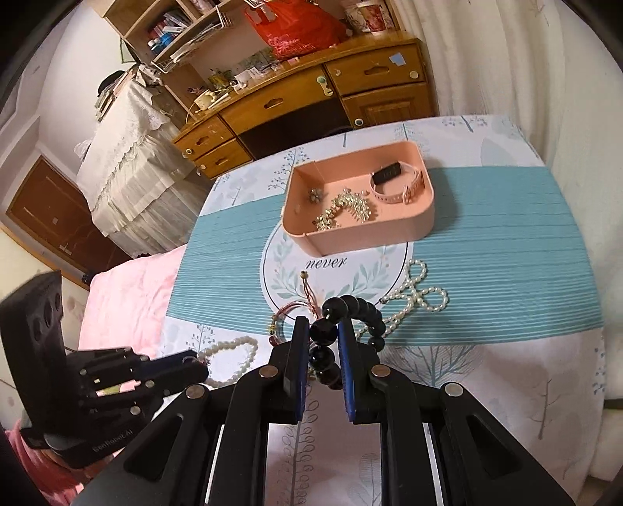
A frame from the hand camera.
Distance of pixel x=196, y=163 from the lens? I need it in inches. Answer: Estimated at 52.5in.
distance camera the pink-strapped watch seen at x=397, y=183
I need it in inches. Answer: Its depth is about 12.8in.
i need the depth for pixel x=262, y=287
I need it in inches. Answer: Around 13.6in.
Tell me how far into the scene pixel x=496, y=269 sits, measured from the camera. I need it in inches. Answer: That's 8.5in.
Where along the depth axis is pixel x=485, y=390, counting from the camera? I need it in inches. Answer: About 6.5in.
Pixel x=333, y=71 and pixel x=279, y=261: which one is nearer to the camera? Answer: Going with pixel x=279, y=261.
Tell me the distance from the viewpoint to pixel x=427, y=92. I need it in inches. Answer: Somewhere near 30.2in.
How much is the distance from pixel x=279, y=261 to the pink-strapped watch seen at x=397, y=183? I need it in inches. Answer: It comes to 8.3in.
